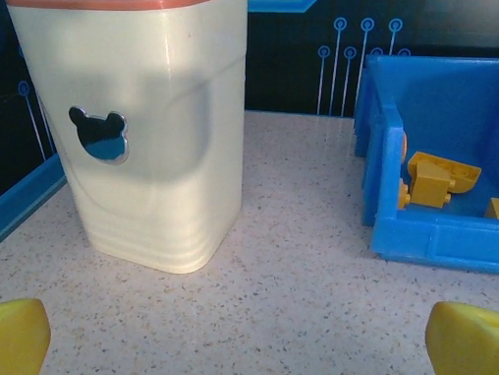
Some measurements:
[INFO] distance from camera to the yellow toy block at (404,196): 33.5 cm
